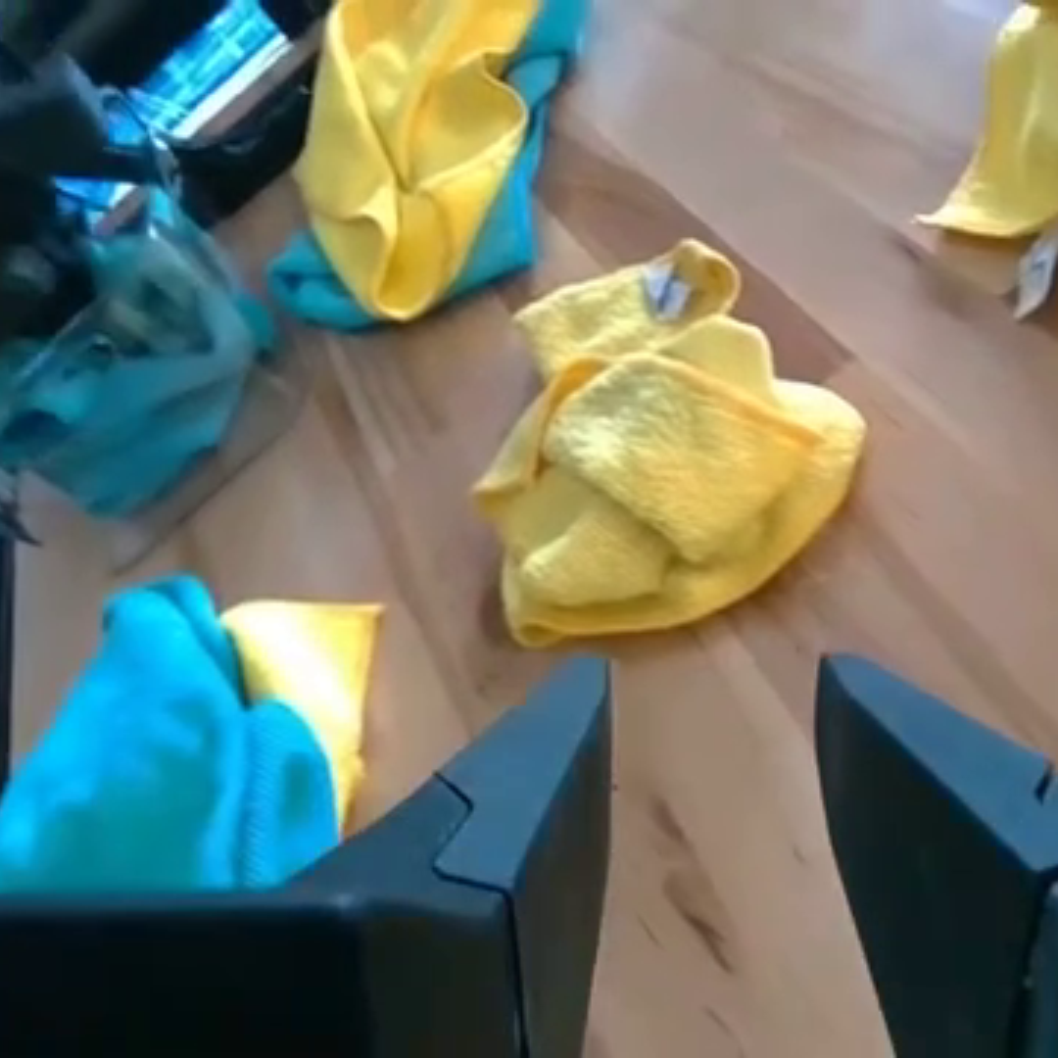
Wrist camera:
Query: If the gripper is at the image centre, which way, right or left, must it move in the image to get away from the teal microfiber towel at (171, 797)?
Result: right
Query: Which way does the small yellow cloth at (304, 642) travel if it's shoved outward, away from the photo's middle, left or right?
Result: left
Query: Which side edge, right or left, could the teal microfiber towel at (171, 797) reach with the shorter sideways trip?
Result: left
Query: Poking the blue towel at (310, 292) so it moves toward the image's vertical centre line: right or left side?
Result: left
